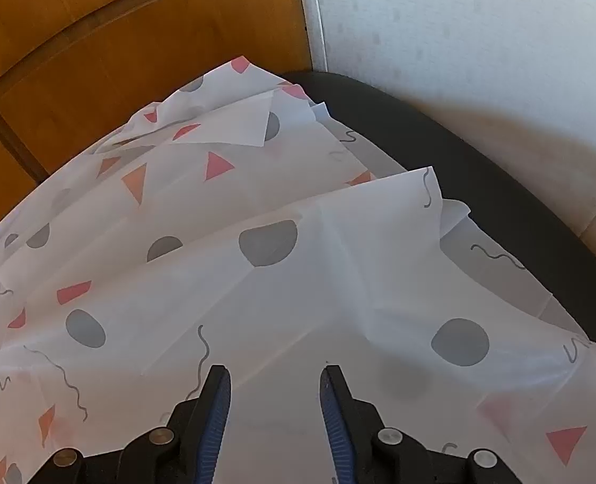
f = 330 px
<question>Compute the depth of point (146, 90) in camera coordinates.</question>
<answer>Approximately 32.5 centimeters.</answer>
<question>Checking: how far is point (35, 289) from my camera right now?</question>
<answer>Approximately 22.3 centimeters.</answer>
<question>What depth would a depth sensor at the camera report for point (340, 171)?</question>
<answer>Approximately 26.4 centimeters.</answer>
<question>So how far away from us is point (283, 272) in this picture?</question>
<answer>Approximately 17.0 centimeters.</answer>
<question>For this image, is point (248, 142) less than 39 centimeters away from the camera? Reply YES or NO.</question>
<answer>YES.</answer>
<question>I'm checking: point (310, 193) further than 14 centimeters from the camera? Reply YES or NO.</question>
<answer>YES.</answer>
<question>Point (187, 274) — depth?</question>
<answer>Approximately 17.0 centimeters.</answer>
